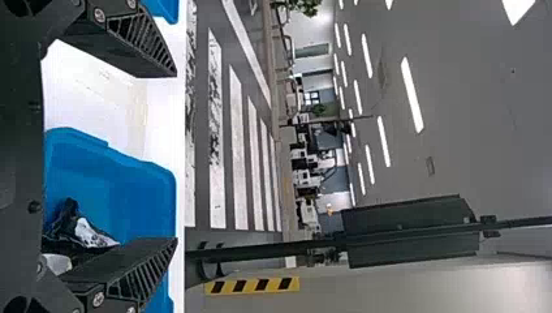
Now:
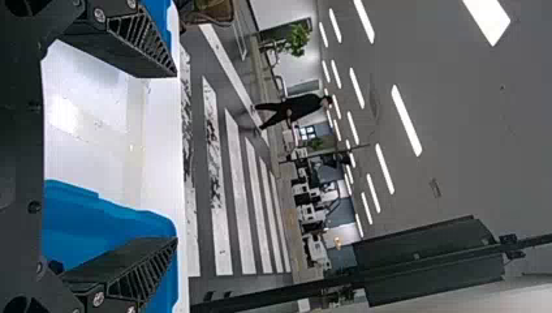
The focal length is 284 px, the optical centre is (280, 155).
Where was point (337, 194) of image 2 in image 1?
[334, 163]
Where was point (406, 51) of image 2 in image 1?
[423, 22]
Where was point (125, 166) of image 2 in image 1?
[130, 117]
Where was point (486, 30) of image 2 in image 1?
[508, 8]
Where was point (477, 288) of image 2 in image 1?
[452, 261]
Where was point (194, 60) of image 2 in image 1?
[201, 11]
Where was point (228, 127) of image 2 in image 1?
[231, 85]
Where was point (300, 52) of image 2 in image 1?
[312, 12]
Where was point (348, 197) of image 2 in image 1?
[344, 166]
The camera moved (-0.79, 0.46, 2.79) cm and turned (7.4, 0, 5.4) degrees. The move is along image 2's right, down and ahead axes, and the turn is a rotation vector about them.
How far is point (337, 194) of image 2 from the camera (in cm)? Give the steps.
Same point in image 1: (334, 163)
Lens distortion: small
Without the rotation = (334, 163) rotated by (-7.4, 0, -5.4) degrees = (337, 195)
Shift in y = 195 − 194 = 1 px, too small to triangulate
Depth by eye ≈ 825.2 cm
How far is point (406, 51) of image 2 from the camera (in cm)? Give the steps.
Same point in image 1: (423, 22)
Lens distortion: small
Without the rotation = (423, 22) rotated by (-7.4, 0, -5.4) degrees = (405, 52)
Shift in x = 405 − 406 = -1 px, too small to triangulate
Depth by eye ≈ 403.7 cm
